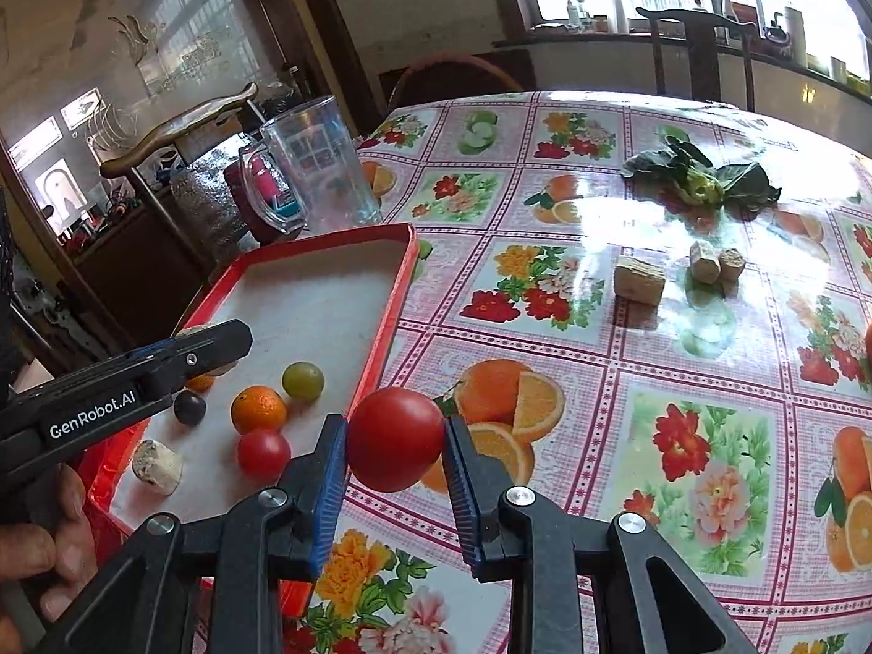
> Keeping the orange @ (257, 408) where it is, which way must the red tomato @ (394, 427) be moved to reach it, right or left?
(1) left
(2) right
(1)
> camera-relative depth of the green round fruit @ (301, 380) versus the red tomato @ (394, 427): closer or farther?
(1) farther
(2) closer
(1)
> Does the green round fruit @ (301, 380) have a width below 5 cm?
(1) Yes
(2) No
(1)
